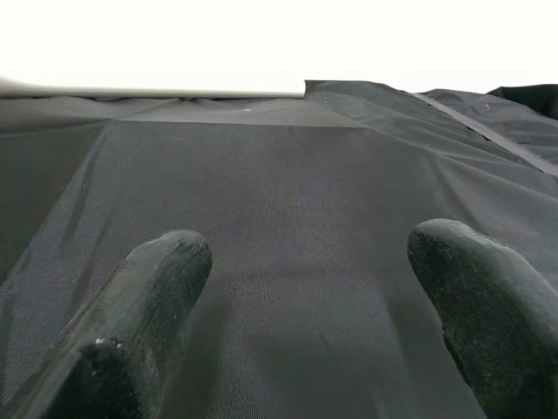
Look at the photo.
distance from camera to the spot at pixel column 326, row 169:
21.4 cm
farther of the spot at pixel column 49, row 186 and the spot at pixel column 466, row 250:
the spot at pixel column 49, row 186
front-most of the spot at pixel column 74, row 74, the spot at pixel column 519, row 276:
the spot at pixel column 519, row 276
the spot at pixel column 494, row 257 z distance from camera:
7.1 cm
